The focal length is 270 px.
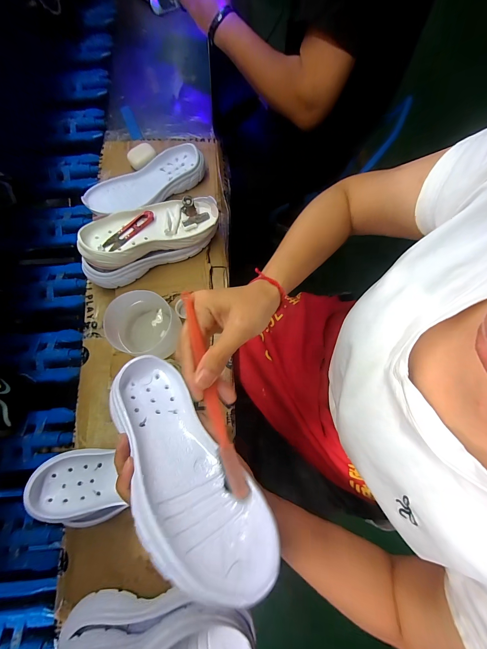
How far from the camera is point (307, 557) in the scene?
273 millimetres

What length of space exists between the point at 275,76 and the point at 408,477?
2.090 feet

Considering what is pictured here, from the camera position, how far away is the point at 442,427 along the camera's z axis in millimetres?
186

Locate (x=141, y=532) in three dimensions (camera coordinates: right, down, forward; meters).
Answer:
(-0.071, 0.146, 0.186)

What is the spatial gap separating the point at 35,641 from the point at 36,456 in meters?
0.248

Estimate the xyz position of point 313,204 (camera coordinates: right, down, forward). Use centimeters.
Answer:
(9.3, -16.0, 35.3)

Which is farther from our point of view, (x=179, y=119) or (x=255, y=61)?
(x=179, y=119)

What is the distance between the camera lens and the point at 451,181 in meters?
0.229

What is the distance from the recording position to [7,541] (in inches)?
16.07

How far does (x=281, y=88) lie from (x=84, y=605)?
0.846m

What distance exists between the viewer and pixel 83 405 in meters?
0.428

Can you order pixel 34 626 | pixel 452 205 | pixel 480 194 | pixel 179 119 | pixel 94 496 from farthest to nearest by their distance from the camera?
pixel 179 119
pixel 34 626
pixel 94 496
pixel 452 205
pixel 480 194

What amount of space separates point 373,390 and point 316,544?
17.6cm

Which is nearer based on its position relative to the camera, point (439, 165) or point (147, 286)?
point (439, 165)

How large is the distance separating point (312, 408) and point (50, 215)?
645 mm

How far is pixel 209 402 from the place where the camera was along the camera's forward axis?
266 millimetres

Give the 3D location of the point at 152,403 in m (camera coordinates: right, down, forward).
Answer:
(-0.096, 0.084, 0.282)

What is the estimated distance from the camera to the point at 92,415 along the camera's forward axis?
42.3cm

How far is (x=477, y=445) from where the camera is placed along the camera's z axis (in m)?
0.166

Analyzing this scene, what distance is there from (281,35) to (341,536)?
127.1 cm

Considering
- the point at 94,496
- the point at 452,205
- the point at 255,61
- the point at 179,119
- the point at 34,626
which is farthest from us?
the point at 179,119

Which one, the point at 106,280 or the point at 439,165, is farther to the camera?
the point at 106,280

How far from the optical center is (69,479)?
0.343 metres
